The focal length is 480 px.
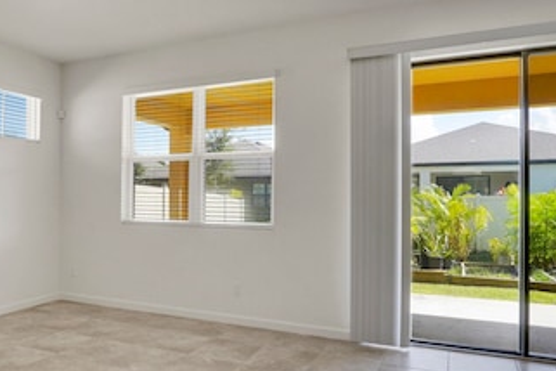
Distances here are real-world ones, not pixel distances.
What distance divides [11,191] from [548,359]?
17.0 feet

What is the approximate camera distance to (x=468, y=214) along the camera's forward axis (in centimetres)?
460

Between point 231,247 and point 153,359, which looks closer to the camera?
point 153,359

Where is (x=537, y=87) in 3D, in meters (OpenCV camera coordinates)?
(2.05, -0.78, 4.07)

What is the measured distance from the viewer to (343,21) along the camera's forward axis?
4.33 meters

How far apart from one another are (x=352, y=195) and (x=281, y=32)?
1.69 metres

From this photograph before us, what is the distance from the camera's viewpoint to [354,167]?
4204mm

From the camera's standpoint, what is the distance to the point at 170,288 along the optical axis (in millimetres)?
4916

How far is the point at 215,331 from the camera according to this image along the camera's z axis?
435 centimetres

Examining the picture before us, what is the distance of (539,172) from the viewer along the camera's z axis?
401 centimetres

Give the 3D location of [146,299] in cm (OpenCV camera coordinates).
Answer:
(-144, 123, 502)

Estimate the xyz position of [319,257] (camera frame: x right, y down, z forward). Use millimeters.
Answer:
(349, 651, 4356)

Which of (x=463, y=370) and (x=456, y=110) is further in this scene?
(x=456, y=110)

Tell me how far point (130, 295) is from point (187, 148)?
1.74m

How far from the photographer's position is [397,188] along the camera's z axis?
409 centimetres

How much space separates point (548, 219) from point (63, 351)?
4.01m

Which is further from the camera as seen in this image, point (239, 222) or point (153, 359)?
point (239, 222)

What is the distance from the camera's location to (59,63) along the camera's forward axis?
551cm

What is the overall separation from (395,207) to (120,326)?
109 inches

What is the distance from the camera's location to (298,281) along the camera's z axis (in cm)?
441

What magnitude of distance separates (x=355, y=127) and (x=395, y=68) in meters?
0.57
